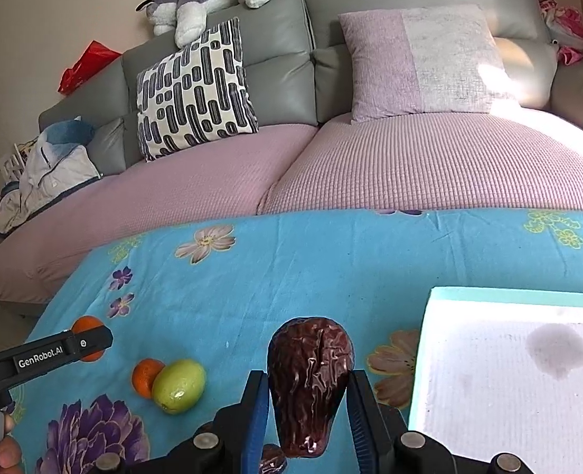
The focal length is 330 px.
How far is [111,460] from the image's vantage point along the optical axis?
2.24 inches

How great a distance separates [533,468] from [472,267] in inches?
7.54

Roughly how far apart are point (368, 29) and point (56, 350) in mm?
889

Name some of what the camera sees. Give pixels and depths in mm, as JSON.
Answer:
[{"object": "sofa", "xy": [543, 166], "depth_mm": 386}]

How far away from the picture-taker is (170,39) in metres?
1.01

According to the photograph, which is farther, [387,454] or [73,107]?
[73,107]

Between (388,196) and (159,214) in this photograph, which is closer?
(388,196)

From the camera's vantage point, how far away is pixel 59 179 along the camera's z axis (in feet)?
3.68

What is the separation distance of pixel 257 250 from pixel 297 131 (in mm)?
596

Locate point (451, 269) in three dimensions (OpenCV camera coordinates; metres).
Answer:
(0.151, 0.026, 0.279)

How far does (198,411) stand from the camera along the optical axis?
0.23 meters

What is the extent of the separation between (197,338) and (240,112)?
0.72 meters

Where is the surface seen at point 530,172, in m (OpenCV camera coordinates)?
(0.353, -0.116, 0.385)

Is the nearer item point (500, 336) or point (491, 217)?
point (500, 336)

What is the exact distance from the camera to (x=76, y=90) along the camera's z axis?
1269 millimetres

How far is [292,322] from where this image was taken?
123 mm

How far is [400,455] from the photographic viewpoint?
64 mm

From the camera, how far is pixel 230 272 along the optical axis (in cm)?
36.3
